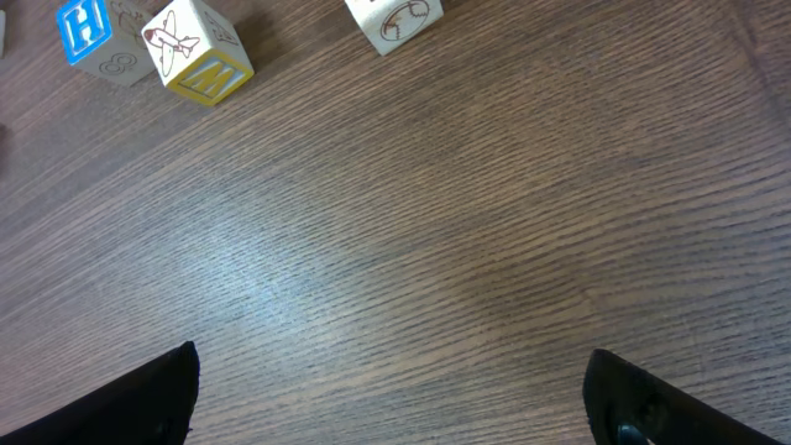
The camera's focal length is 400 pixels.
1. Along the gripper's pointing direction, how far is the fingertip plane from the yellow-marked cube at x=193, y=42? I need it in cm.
It's 11.4 cm.
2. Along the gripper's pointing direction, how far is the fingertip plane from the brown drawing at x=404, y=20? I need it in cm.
10.5 cm more.
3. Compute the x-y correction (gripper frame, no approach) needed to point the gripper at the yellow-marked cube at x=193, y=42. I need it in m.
You'd move 0.086 m to the left and 0.070 m up.
